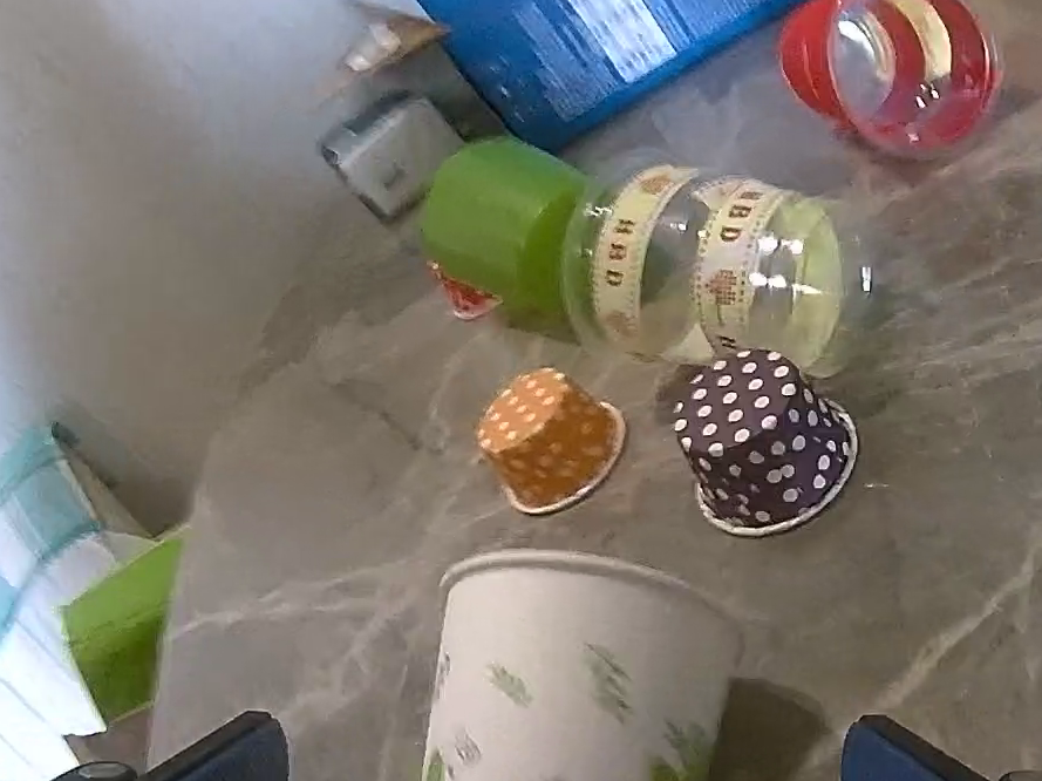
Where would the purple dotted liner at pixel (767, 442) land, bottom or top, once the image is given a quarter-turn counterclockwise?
top
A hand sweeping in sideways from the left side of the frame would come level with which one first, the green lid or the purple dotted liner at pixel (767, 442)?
the green lid
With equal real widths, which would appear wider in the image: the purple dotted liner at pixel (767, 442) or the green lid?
the purple dotted liner
